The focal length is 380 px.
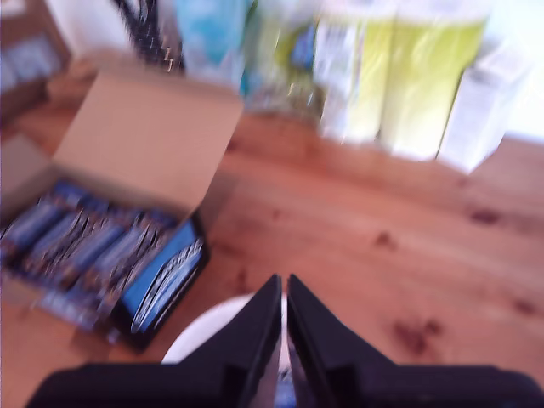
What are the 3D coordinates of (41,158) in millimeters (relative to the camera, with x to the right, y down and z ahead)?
(-303, -61, 496)

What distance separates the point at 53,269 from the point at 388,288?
36.7 cm

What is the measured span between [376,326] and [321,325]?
1.124 feet

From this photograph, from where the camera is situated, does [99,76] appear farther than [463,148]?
No

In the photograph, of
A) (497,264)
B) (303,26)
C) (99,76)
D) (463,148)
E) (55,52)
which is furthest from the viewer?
(55,52)

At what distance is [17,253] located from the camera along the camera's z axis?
0.43 meters

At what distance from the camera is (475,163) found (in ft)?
1.91

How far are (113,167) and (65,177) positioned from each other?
0.315 ft

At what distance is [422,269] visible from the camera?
459 mm

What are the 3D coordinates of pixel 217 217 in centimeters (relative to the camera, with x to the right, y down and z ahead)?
(-8.5, 1.5, 54.1)

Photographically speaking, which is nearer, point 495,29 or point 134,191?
point 134,191

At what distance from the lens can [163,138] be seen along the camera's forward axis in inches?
18.31

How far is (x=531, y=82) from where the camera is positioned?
58.4 centimetres

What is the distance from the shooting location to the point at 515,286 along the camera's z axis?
1.425 ft

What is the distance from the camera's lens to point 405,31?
0.51 meters

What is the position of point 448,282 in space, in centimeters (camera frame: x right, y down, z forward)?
(19.6, 8.8, 44.4)

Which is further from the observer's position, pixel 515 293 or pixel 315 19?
pixel 315 19

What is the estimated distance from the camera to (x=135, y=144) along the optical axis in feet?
1.56

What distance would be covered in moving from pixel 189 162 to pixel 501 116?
0.43 m

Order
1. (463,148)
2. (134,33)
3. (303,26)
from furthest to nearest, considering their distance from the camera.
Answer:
(134,33) → (303,26) → (463,148)

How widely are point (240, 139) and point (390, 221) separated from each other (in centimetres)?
30.5

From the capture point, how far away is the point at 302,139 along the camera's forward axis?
669 mm

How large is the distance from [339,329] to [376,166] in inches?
21.26
